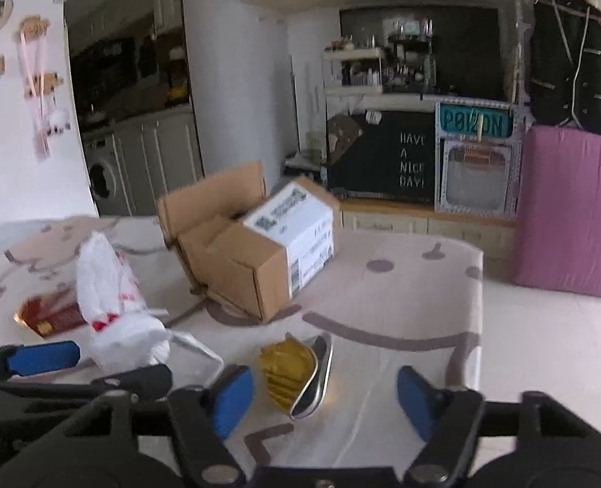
Operator: point (165,106) further than 10 ft from cam
(yes/no)
Robot: No
Operator: Report the depth value at point (457,16).
Robot: 5.2 ft
Operator: What depth would a depth sensor at the camera report for point (142,32)?
Robot: 7.8 ft
Operator: Find the depth of point (330,453).
Robot: 0.5 ft
